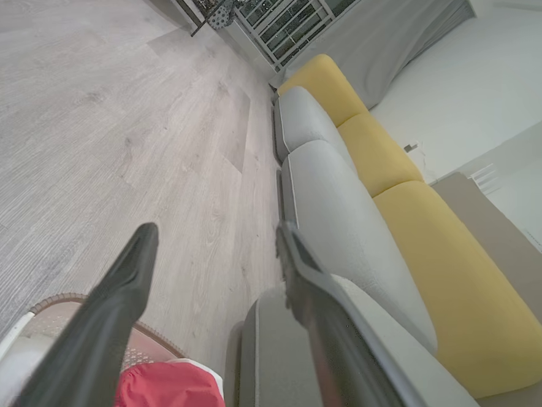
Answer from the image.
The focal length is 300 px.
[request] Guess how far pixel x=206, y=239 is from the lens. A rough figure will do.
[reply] 0.94 meters
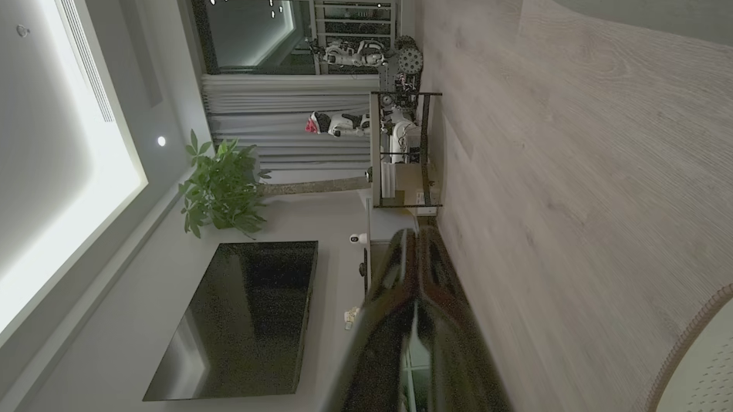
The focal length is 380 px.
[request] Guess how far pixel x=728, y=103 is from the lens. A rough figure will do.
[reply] 0.46 meters
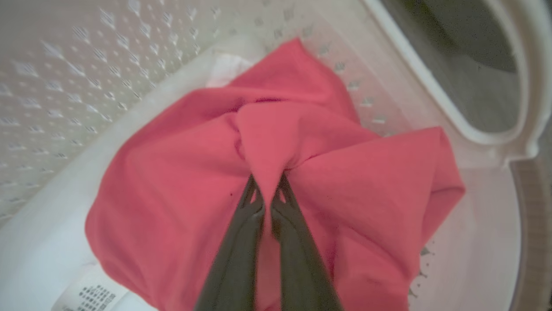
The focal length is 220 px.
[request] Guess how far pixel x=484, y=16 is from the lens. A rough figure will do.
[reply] 0.19 meters
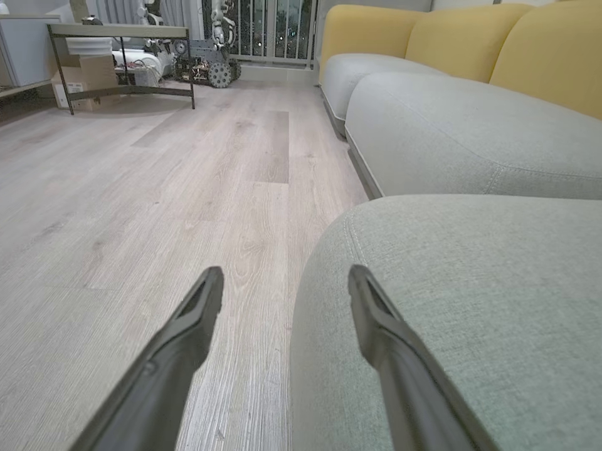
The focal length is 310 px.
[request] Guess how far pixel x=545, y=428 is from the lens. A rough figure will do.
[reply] 0.14 meters
